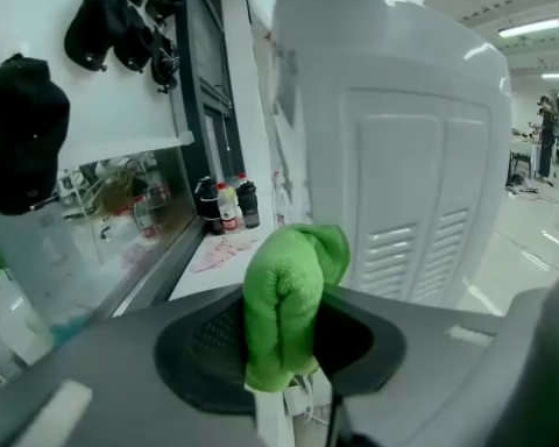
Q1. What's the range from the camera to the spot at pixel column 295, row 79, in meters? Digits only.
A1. 0.077

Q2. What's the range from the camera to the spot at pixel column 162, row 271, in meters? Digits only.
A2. 0.464

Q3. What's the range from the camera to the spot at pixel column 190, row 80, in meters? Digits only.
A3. 0.544

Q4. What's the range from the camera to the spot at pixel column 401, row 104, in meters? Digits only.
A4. 0.083

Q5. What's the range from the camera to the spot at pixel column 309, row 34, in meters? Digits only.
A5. 0.062

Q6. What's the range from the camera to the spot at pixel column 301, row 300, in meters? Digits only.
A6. 0.070

